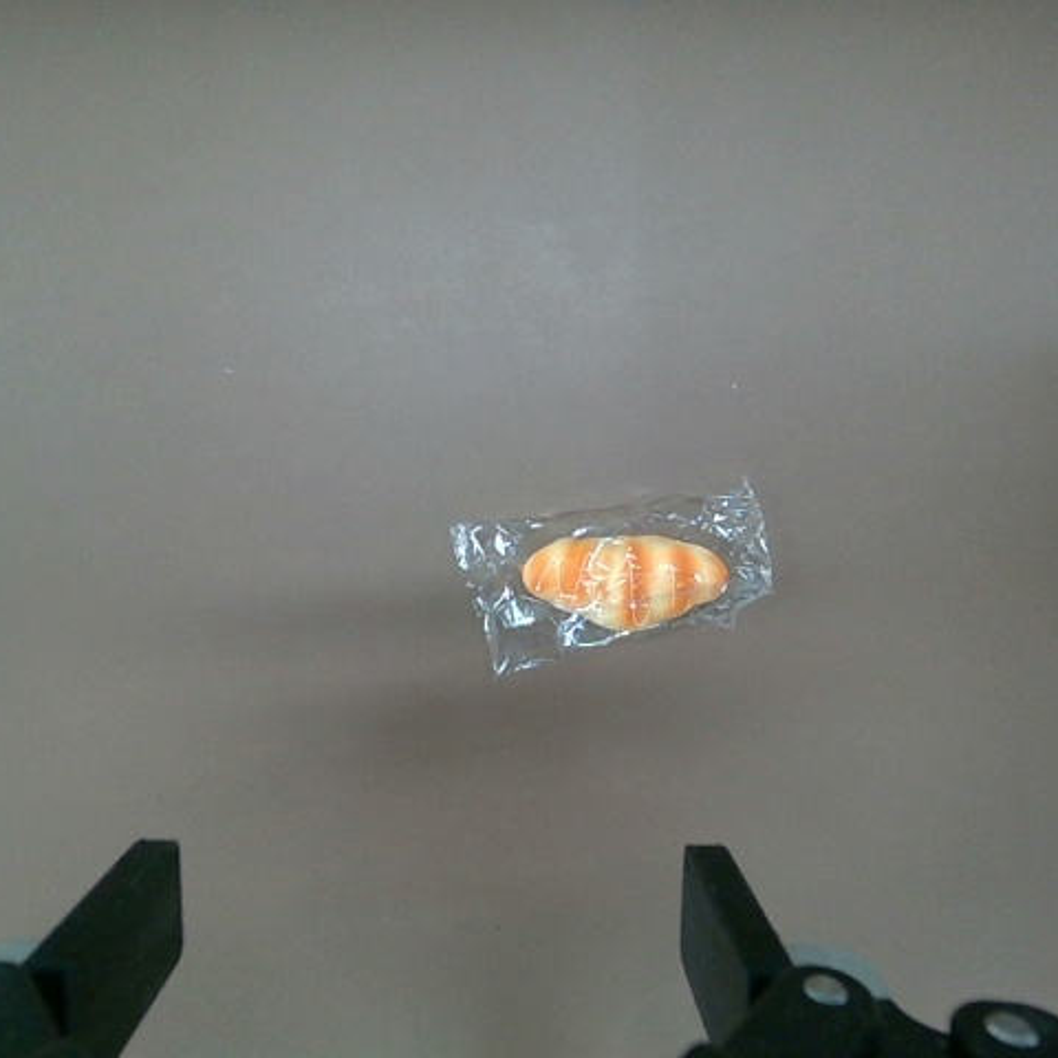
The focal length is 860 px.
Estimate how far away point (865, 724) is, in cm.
57.8
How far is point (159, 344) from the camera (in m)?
0.548
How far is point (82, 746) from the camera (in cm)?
58.2
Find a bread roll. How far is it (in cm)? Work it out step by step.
Location: (620, 578)
Edge pixels: (525, 585), (726, 585)
Apparent size = 726 - 525 = 201 px
Physical size ≈ 12.9 cm
Depth = focal length · physical size / apparent size = 860 · 12.9 / 201 = 55.2 cm
